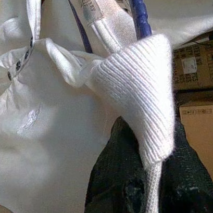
| the ribbed collar at [140, 87] camera depth (cm) | 5.9 |
| point [141, 159]–the ribbed collar at [140, 87] distance (cm) | 2.1 |
| nearer of point [123, 84] and point [203, 20] | point [123, 84] |
| depth to point [191, 176] (cm) | 5.8 |
| depth to point [125, 62] (cm) | 6.1 |
| sensor-to-point [146, 211] distance (cm) | 6.0 |
| camera-to-point [141, 159] distance (cm) | 6.1 |
| sensor-to-point [166, 80] distance (cm) | 6.0 |
